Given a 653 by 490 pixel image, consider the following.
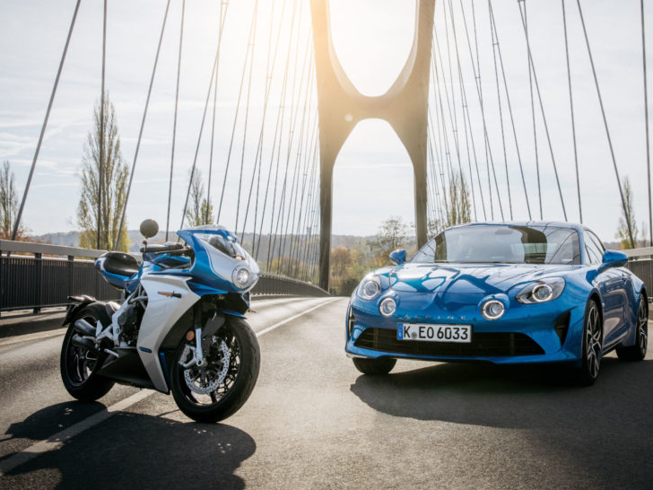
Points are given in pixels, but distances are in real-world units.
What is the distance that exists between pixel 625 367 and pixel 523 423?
2.83 m

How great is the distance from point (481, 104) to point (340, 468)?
34819 mm

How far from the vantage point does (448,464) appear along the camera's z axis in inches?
132

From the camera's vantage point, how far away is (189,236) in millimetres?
4491

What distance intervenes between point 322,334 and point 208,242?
5804 millimetres

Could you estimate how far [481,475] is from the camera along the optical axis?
3.18m

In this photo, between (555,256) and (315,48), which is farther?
(315,48)

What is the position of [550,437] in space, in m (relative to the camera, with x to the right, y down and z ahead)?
(1.09, 0.94, 3.84)

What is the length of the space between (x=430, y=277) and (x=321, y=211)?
4866 cm

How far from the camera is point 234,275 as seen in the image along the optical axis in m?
4.35

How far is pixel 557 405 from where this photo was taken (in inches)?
188

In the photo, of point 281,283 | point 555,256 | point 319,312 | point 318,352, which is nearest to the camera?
point 555,256

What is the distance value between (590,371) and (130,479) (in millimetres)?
3520

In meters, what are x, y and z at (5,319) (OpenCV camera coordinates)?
(-3.82, 0.89, 9.77)

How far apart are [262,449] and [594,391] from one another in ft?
8.59

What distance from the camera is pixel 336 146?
5103 centimetres

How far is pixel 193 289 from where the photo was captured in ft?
14.4

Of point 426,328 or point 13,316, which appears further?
point 13,316

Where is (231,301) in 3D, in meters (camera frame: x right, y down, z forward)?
(-0.52, 0.32, 4.48)

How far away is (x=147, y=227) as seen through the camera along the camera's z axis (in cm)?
489

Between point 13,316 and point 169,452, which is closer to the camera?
point 169,452

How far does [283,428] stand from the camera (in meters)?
4.16

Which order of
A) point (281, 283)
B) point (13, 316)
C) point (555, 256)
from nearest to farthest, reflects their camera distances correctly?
point (555, 256) → point (13, 316) → point (281, 283)
